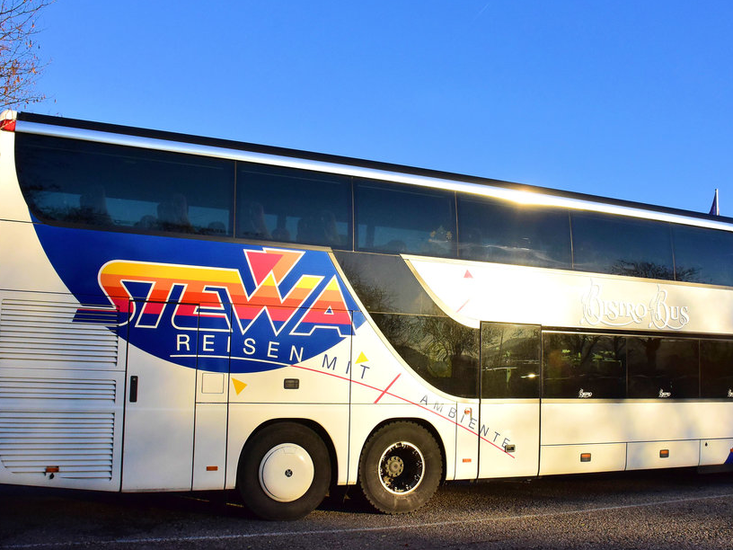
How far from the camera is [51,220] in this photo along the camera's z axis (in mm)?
7936

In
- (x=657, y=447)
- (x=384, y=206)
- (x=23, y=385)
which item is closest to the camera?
(x=23, y=385)

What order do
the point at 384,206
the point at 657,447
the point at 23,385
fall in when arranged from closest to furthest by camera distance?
the point at 23,385
the point at 384,206
the point at 657,447

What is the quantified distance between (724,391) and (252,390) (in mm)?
7495

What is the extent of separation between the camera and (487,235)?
9.91 metres

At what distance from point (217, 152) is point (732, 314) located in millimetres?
8184

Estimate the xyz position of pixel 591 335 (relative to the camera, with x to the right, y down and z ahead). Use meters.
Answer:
(3.09, 0.83, 10.60)

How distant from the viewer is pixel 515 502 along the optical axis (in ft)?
33.8

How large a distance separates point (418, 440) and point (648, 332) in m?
4.00

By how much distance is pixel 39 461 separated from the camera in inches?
308

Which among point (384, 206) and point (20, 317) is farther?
point (384, 206)

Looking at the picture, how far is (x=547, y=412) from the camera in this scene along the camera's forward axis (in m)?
10.2

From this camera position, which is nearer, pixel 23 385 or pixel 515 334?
pixel 23 385

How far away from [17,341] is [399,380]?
4061 millimetres

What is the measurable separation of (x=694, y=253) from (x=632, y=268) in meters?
1.35

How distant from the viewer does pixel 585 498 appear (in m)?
10.8

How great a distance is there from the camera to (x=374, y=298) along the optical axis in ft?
29.9

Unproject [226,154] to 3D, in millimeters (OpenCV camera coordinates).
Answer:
(-1520, -1322, 8717)

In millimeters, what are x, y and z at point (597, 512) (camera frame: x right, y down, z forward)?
(2862, 2941, 9541)

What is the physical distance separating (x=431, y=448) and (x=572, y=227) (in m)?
3.59

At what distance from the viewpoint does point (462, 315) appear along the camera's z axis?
965 centimetres

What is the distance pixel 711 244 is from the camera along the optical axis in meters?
11.8
